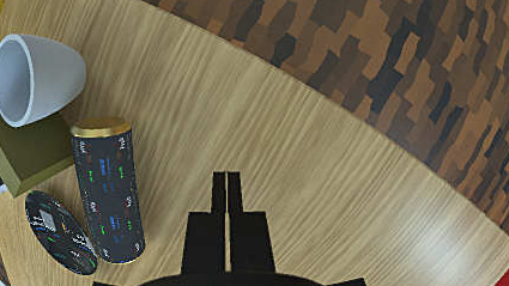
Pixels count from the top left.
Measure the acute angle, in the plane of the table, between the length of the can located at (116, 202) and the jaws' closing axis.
~87°
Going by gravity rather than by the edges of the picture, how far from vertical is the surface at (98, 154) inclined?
~58°
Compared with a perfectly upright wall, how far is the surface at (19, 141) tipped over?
~0°
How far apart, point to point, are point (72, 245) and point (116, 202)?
~189 mm
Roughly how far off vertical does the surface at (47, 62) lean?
~3°
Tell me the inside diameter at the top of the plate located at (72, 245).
~133 mm
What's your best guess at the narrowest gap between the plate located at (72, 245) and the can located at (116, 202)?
~38 mm
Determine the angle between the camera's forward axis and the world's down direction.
~18°
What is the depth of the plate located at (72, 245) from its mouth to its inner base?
~11 mm
